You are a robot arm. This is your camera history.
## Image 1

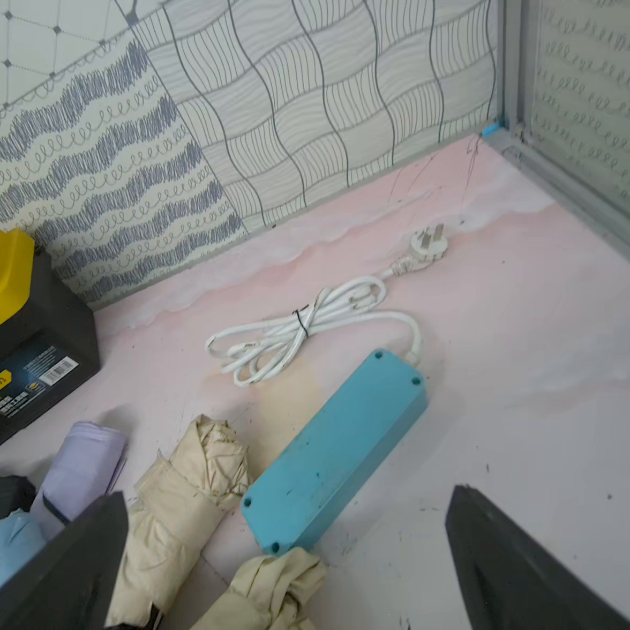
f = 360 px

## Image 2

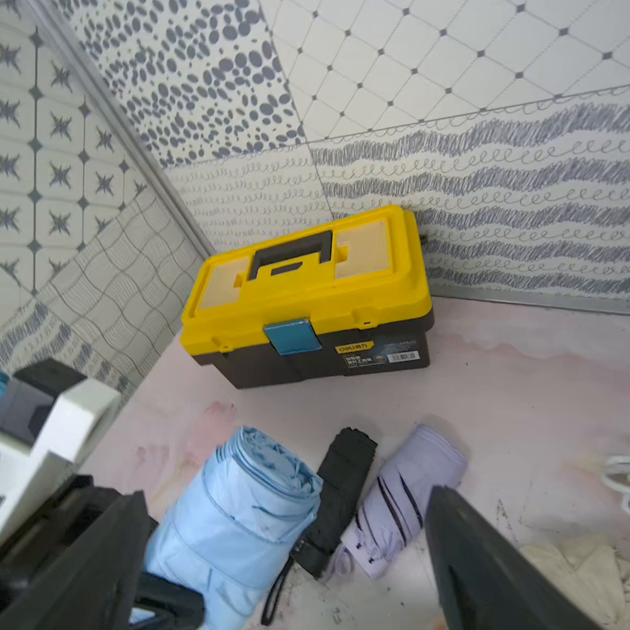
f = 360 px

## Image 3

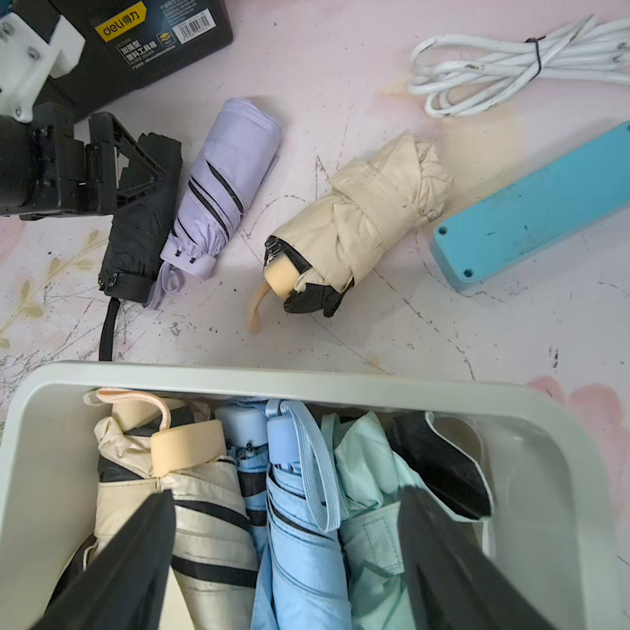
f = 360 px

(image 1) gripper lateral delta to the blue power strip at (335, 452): Right: 36 millimetres.
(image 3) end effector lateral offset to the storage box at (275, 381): Left: 5 millimetres.
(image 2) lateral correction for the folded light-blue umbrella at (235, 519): Left: 24 millimetres.
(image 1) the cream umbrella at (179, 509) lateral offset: Left: 76 millimetres.
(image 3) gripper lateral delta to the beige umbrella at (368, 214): Right: 62 millimetres.
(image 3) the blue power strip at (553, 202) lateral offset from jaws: Right: 195 millimetres.
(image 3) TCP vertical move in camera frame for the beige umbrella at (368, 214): Up.
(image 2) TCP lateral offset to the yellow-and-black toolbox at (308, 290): Right: 29 millimetres.
